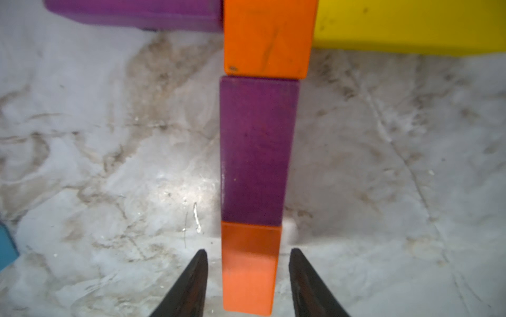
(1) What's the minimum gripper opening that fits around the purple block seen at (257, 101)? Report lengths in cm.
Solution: 2.8 centimetres
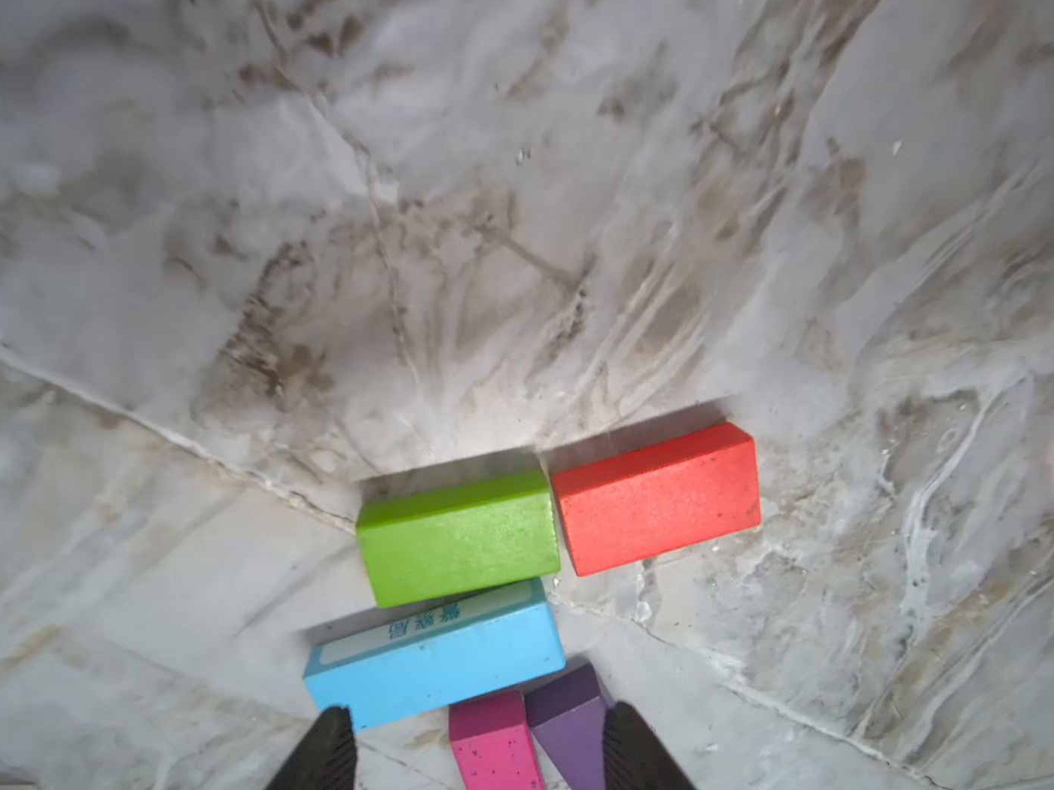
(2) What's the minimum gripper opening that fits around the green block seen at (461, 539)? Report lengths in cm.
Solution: 3.1 centimetres
